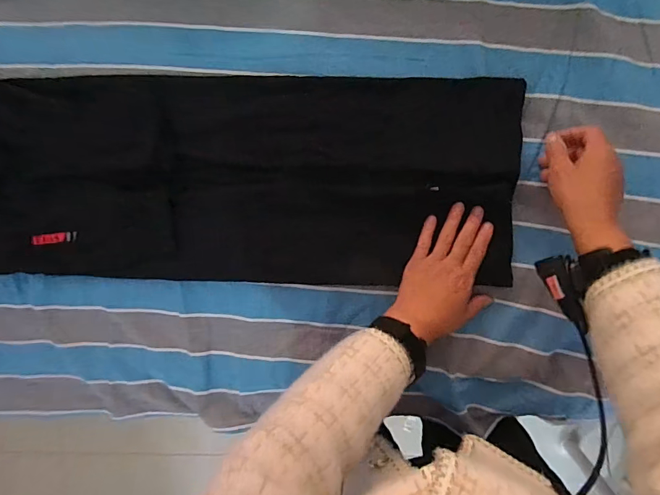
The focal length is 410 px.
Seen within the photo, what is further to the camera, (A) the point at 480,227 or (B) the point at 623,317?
(A) the point at 480,227

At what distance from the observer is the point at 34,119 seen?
1.829 feet

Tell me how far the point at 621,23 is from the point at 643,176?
0.184 m

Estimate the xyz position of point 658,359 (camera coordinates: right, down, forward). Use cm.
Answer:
(26.9, 9.1, 32.4)

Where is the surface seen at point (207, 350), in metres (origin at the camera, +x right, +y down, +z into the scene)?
(-0.167, 0.141, 0.585)

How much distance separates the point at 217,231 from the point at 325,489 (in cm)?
32.7

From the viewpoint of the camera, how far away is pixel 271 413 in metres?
0.366

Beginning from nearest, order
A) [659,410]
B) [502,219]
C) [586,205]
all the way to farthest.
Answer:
[659,410] → [586,205] → [502,219]

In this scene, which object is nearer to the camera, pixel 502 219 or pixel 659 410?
pixel 659 410

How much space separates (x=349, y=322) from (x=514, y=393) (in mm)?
238

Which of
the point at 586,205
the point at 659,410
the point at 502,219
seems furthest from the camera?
the point at 502,219

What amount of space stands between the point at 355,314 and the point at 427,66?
329mm

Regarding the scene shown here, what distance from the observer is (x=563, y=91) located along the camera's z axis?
47.1 centimetres

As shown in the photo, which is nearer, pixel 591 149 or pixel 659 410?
pixel 659 410

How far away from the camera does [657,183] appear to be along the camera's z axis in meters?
0.468

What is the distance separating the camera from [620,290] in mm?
358

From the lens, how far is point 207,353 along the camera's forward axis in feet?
1.925

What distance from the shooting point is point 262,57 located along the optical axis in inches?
19.47

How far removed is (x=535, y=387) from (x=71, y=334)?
64.0cm

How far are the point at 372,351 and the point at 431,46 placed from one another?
36.7 cm

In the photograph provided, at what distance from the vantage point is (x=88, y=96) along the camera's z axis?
52.5 centimetres

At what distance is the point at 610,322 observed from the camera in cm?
36.1

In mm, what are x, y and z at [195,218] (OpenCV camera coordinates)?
(-173, -39, 539)
